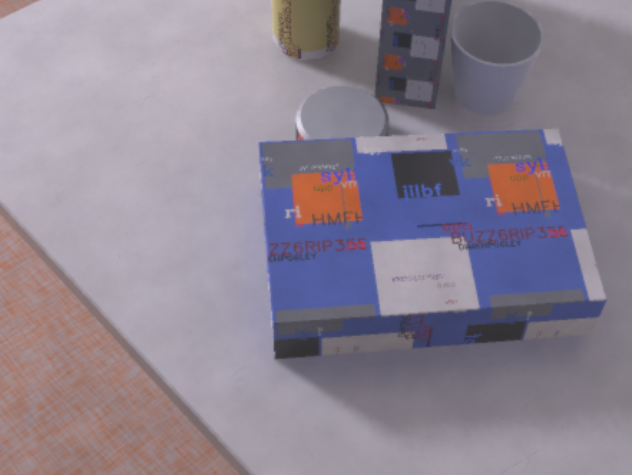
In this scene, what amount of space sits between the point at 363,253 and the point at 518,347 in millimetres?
153

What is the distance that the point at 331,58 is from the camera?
1062 mm

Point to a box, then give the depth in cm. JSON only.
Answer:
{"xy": [424, 243], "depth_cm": 86.2}

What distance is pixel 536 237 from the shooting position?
34.14 inches

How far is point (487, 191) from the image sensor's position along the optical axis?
895 mm

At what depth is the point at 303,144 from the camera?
922mm

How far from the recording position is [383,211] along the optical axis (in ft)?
2.889

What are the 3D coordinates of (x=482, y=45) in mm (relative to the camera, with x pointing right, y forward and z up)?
(163, 1034, 189)

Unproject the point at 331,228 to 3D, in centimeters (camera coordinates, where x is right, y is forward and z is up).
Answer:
(1.3, 86.9, 0.7)

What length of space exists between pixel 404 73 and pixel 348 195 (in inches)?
6.53

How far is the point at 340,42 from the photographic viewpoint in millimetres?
1075

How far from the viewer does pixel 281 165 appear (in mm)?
908

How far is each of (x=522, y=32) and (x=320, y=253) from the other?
323mm

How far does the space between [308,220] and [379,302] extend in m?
0.096

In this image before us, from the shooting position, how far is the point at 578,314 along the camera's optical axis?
0.848 metres
